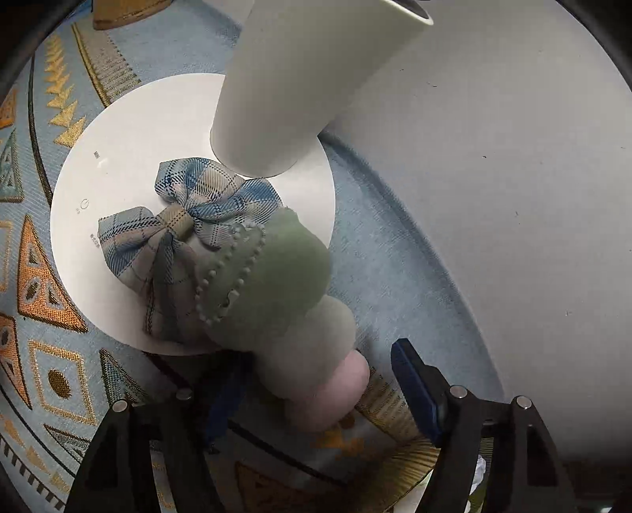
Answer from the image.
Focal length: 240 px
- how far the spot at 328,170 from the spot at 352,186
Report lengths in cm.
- 2.9 centimeters.
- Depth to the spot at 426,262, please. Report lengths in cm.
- 16.3 centimeters.
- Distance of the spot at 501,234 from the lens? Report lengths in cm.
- 11.0 centimeters.
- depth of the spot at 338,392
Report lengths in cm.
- 10.0 centimeters.
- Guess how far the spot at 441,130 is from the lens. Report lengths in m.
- 0.097 meters.
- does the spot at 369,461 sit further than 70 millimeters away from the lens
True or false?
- True.
